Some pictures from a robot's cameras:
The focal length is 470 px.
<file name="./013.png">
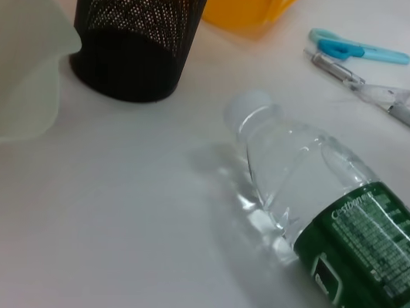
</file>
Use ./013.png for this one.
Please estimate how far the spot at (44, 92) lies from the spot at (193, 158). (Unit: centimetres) 10.8
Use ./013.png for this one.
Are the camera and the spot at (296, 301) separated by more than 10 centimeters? Yep.
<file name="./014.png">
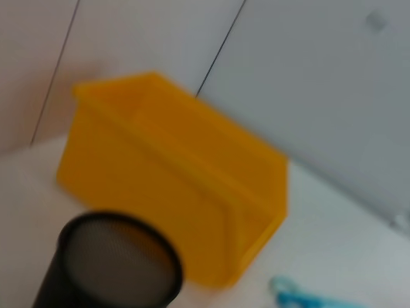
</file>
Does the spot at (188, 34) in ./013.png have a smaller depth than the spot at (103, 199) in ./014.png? Yep.
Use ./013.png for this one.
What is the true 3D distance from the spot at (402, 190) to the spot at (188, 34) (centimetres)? 19.0
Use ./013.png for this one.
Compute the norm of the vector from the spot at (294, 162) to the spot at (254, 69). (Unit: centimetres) 17.2
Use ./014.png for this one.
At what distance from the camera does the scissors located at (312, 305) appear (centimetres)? 49.4
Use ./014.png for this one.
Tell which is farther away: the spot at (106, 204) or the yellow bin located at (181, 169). spot at (106, 204)
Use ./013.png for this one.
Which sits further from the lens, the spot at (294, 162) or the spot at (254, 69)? spot at (254, 69)
